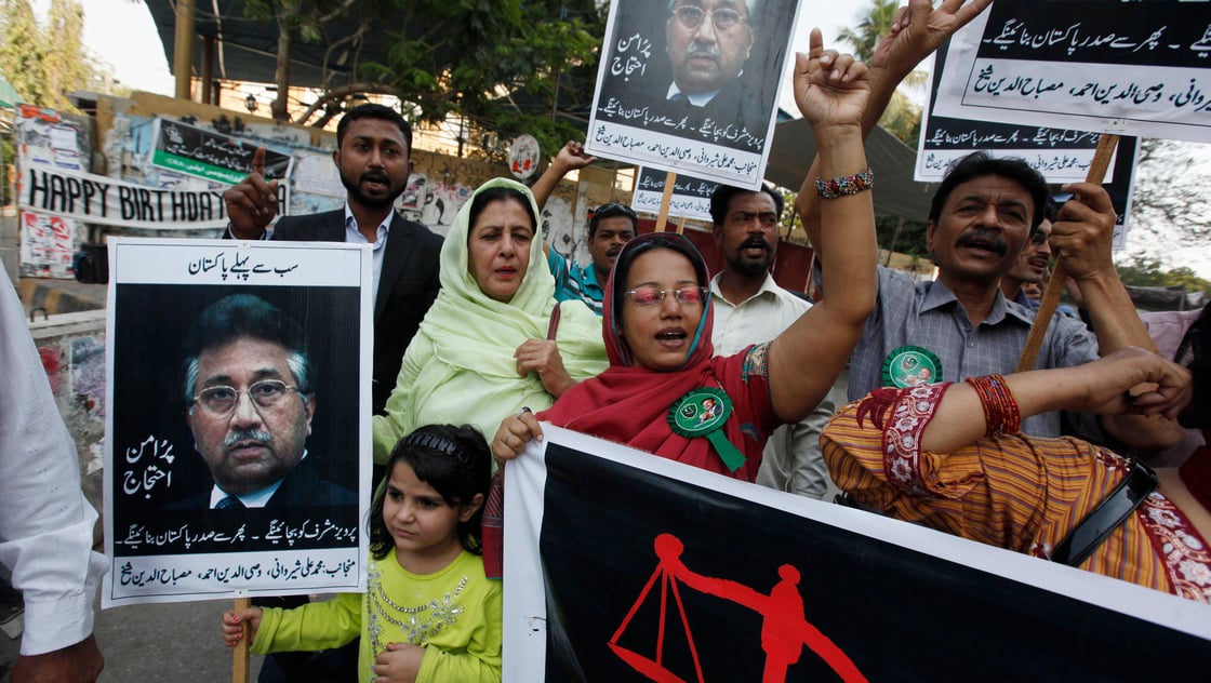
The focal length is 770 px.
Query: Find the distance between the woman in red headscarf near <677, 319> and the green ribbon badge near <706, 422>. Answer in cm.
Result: roughly 18.4 centimeters
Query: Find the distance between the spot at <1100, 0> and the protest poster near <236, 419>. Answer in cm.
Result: roughly 166.2 centimeters
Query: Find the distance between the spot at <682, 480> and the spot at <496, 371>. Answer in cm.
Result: roughly 52.6 centimeters
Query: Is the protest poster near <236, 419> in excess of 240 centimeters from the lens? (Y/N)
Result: N
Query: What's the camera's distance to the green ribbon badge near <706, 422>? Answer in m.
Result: roughly 1.230 meters
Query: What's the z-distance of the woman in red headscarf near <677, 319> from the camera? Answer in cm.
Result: roughly 129.4 centimeters
